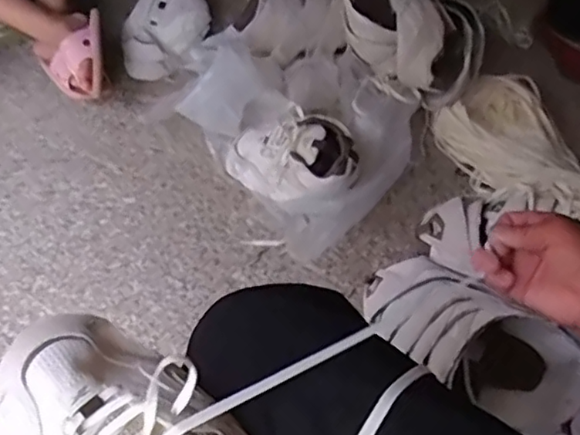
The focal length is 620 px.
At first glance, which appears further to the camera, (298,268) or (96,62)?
(96,62)

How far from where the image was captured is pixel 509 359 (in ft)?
2.693

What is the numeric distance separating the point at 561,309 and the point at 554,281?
2.1cm

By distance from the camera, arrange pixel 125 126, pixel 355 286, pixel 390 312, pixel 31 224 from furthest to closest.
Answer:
1. pixel 125 126
2. pixel 31 224
3. pixel 355 286
4. pixel 390 312

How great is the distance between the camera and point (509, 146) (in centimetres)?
104.9

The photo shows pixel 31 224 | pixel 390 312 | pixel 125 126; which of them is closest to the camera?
pixel 390 312

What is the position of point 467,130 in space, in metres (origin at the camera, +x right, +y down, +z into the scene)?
(0.314, -0.154, 1.100)

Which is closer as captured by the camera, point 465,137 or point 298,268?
point 298,268

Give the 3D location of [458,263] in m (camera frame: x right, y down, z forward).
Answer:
(0.237, 0.065, 0.873)

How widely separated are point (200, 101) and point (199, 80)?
0.155 ft

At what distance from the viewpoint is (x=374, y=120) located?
1072 millimetres

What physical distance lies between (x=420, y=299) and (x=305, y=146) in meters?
0.321

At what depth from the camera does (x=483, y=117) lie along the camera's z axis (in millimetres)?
1137

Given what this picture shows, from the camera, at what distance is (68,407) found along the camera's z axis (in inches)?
16.36

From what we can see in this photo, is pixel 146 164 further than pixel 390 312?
Yes

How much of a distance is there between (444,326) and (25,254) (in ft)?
2.264

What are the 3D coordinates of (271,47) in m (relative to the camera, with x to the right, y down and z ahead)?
(-0.037, -0.333, 1.213)

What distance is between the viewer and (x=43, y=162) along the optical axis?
116.4 cm

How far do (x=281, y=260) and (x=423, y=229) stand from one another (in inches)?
9.18

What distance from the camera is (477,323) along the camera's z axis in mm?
764

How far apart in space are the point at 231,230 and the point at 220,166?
140 millimetres

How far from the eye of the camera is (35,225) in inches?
42.17

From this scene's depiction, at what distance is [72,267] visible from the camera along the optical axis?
1.017m
